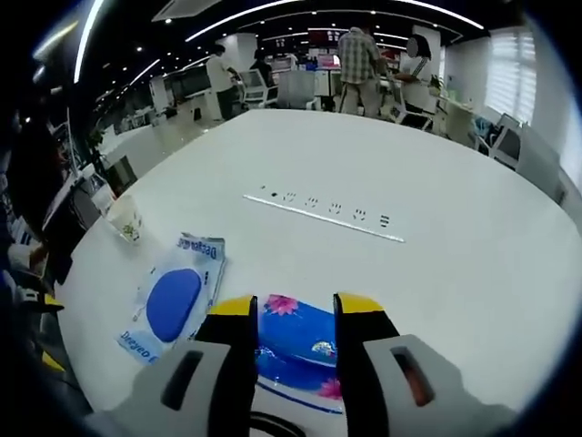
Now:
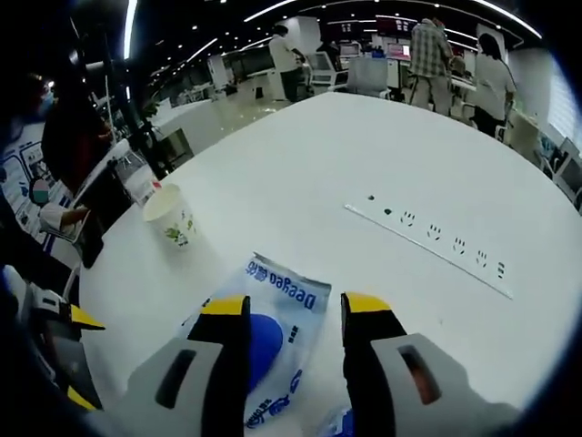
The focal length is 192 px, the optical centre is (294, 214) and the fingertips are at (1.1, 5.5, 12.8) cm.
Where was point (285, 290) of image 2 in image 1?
[200, 250]
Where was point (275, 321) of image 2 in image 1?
[196, 272]
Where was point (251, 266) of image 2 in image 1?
[180, 241]
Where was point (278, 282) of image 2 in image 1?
[196, 247]
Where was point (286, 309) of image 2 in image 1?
[201, 262]
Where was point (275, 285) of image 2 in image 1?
[195, 249]
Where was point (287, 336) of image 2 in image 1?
[203, 280]
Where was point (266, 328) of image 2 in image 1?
[190, 277]
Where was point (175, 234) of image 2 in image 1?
[130, 230]
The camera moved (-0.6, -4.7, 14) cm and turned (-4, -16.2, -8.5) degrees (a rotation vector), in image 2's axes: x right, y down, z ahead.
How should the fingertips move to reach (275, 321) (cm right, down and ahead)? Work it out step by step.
Match in image 1: (196, 272)
Lens distortion: too large to triangulate
Depth by eye ≈ 15.9 cm
Right of the camera ≈ -1.7 cm
Down from the camera ≈ 10.0 cm
Offset = (right, down, depth) - fingertips = (-1.7, 10.0, 15.9) - (1.1, 5.5, 12.8) = (-2.8, 4.5, 3.1) cm
Between the fingers? no
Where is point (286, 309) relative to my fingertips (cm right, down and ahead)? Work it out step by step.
Match in image 1: (201, 262)
Lens distortion: too large to triangulate
Depth by eye ≈ 16.6 cm
Right of the camera ≈ -0.7 cm
Down from the camera ≈ 8.9 cm
Offset = (right, down, depth) - fingertips = (-0.7, 8.9, 16.6) - (1.1, 5.5, 12.8) = (-1.8, 3.4, 3.8) cm
Between the fingers? no
